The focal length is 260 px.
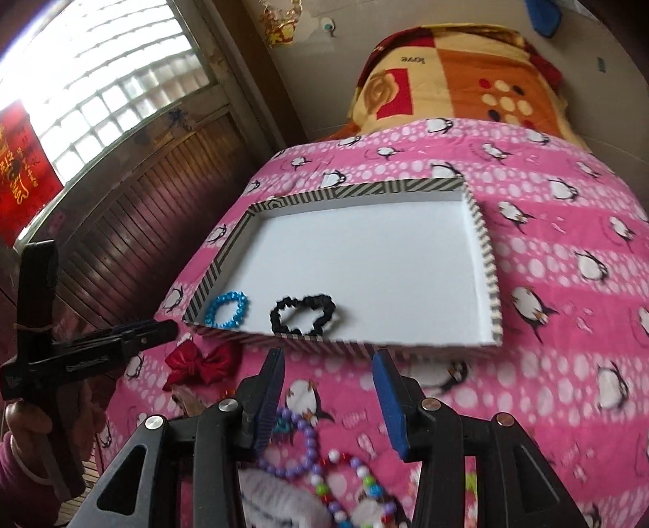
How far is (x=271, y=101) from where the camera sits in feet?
2.26

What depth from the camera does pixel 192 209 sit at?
0.56 m

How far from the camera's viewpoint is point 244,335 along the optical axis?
0.23m

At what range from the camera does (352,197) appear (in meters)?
0.35

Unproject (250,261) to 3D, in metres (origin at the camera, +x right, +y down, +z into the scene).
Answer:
(-0.106, -0.004, 0.358)

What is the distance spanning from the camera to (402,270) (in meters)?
0.26

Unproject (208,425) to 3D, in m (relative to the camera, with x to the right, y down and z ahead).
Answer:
(-0.036, 0.049, 0.061)

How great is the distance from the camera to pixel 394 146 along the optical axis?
1.406 feet

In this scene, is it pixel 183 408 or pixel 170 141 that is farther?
pixel 170 141

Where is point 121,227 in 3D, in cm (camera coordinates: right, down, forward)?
(-41.2, -8.8, 39.9)

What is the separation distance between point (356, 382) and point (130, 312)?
492 millimetres

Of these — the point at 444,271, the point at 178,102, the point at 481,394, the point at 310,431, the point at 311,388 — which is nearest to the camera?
the point at 481,394

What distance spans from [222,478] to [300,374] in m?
0.18

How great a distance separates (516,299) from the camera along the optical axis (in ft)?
0.64

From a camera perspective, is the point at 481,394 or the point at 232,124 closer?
the point at 481,394

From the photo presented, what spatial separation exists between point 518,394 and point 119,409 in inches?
19.47

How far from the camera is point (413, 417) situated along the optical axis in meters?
0.07

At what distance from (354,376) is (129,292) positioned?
489 mm

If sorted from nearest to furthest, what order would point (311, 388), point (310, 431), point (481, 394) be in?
point (481, 394), point (310, 431), point (311, 388)

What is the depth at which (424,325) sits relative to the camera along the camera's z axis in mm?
211

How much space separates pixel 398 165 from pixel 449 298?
0.831 feet

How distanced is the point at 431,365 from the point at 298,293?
0.16m

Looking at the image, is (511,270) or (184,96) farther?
(184,96)
